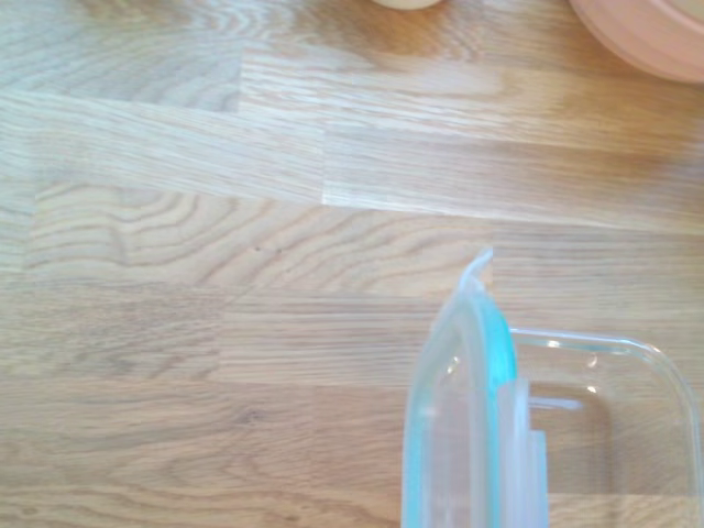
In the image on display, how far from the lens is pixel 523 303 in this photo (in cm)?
37.6

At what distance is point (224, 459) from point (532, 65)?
0.983 ft

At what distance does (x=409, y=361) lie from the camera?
355 mm

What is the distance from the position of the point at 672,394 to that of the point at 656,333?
35 millimetres

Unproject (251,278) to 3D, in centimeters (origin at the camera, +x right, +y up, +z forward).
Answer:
(-5.9, -0.6, 35.3)

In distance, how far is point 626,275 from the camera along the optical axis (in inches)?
15.45

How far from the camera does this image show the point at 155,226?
35.2 cm

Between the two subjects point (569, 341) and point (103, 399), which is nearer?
point (103, 399)

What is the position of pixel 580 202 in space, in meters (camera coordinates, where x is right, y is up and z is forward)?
(0.132, 0.039, 0.400)

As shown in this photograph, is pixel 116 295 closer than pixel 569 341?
Yes

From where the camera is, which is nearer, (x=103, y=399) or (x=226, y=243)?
(x=103, y=399)

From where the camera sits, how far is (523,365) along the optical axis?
367 millimetres

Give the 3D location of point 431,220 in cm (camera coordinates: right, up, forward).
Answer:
(4.1, 2.8, 38.0)

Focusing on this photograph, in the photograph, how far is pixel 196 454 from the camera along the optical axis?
324 millimetres

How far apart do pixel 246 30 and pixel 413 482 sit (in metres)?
0.27

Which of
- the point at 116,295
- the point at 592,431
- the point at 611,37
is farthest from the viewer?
the point at 611,37

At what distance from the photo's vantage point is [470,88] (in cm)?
40.9

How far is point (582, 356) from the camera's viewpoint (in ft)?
1.23

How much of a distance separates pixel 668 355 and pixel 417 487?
0.17 metres

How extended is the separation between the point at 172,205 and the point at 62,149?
0.211 feet

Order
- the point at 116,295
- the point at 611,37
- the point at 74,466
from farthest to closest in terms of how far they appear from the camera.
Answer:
the point at 611,37, the point at 116,295, the point at 74,466

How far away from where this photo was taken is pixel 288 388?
34.1cm

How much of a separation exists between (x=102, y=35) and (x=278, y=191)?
5.26 inches
